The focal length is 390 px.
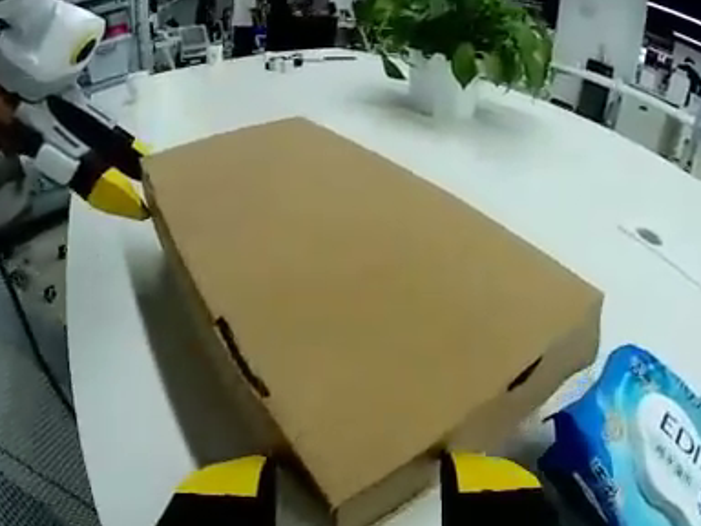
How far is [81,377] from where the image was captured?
211 mm

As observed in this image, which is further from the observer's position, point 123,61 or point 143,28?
point 123,61

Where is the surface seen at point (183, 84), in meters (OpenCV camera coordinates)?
(-0.511, -0.555, 1.015)

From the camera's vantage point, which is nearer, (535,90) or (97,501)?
(97,501)

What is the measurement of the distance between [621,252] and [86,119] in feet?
1.76

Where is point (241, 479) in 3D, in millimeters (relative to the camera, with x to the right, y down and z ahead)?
(-29, 56, 86)

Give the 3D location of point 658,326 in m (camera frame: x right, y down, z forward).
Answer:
(0.278, 0.052, 0.263)

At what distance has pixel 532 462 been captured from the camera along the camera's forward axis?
0.18 meters

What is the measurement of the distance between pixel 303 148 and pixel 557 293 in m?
0.20

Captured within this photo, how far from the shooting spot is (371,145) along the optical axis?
54.3cm

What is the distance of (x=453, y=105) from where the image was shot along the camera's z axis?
0.66m

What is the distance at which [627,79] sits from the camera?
12.410ft

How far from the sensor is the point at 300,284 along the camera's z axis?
0.504ft

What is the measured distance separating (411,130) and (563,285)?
50.8cm

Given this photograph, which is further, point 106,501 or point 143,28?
point 143,28

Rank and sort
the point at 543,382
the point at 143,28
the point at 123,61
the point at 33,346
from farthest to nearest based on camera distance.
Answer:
the point at 123,61 → the point at 143,28 → the point at 33,346 → the point at 543,382

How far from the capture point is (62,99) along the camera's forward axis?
0.723ft

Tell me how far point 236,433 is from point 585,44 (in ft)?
19.32

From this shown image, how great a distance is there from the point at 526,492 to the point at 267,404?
7.8cm

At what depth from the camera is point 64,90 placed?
0.22 metres

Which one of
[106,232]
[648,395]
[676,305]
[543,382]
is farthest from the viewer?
[106,232]

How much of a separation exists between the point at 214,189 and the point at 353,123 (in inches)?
17.93

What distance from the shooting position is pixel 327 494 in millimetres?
87
